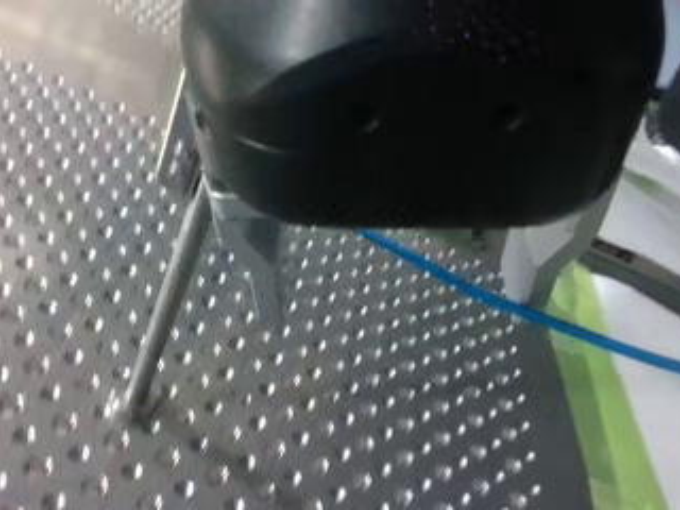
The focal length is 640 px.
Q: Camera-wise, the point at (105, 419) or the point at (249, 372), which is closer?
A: the point at (105, 419)
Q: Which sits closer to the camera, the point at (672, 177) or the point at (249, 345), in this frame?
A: the point at (249, 345)
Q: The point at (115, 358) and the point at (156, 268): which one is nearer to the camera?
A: the point at (115, 358)
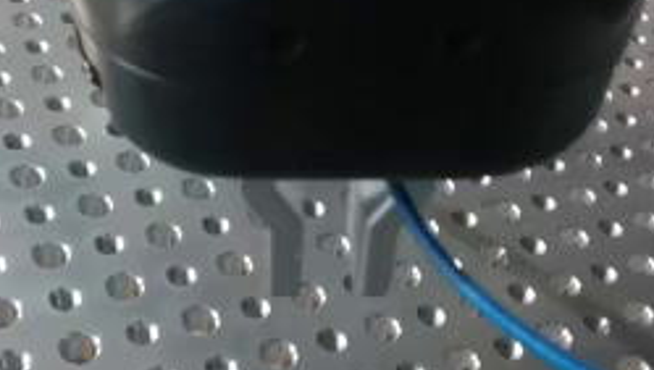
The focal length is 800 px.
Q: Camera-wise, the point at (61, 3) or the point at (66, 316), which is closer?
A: the point at (66, 316)
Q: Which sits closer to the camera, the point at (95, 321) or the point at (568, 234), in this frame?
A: the point at (95, 321)
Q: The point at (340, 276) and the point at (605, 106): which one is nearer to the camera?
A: the point at (340, 276)
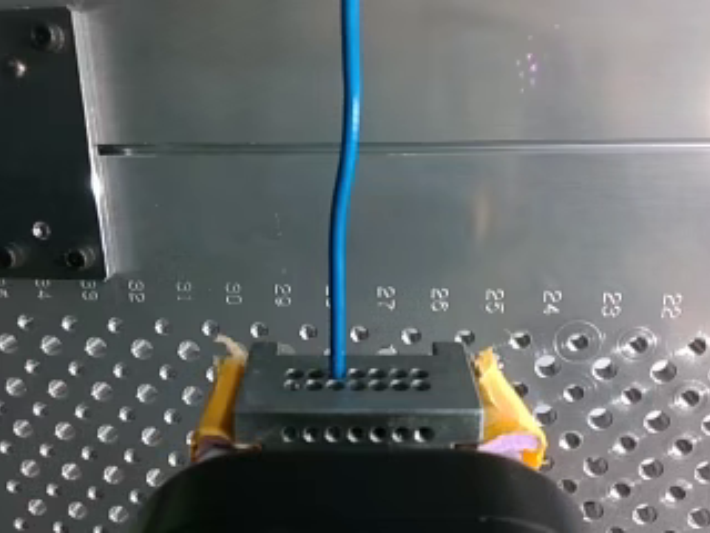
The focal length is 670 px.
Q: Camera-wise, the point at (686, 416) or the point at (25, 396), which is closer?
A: the point at (686, 416)
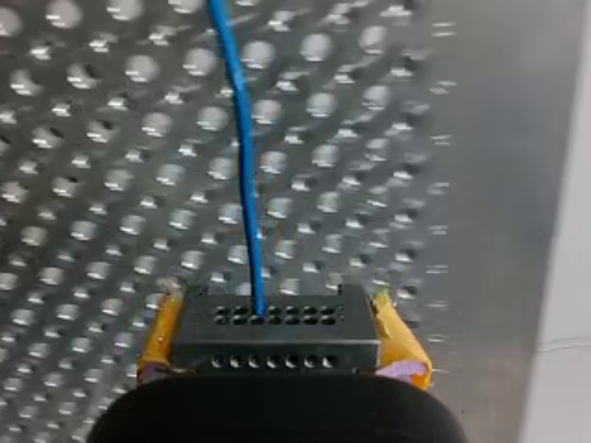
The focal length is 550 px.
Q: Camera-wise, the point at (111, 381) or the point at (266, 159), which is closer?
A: the point at (266, 159)
